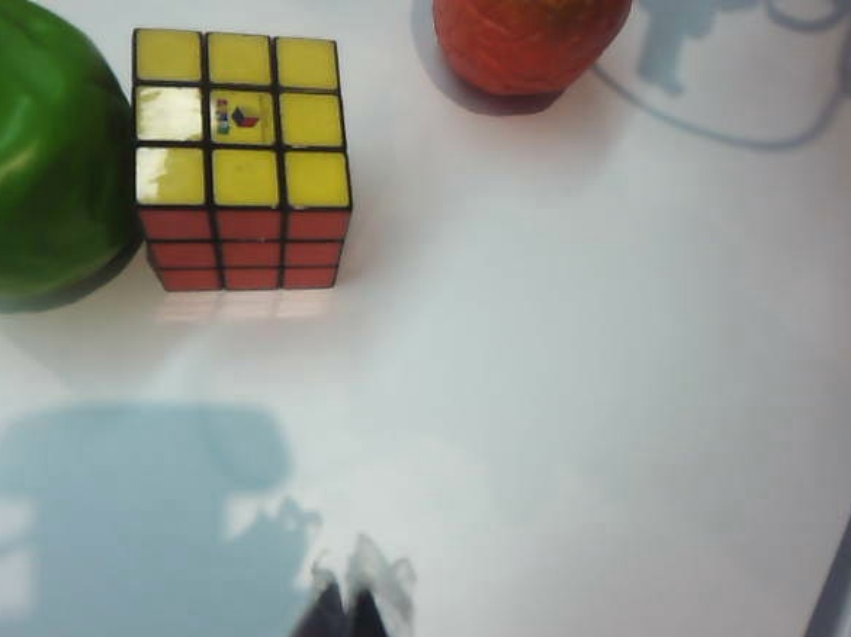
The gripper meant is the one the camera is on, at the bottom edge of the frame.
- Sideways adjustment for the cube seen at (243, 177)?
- left 4 centimeters
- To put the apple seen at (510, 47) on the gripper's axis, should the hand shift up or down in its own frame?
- up
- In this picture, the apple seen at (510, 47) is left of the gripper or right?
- right
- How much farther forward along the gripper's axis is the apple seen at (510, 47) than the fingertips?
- ~19 centimeters
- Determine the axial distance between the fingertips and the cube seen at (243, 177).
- ~11 centimeters
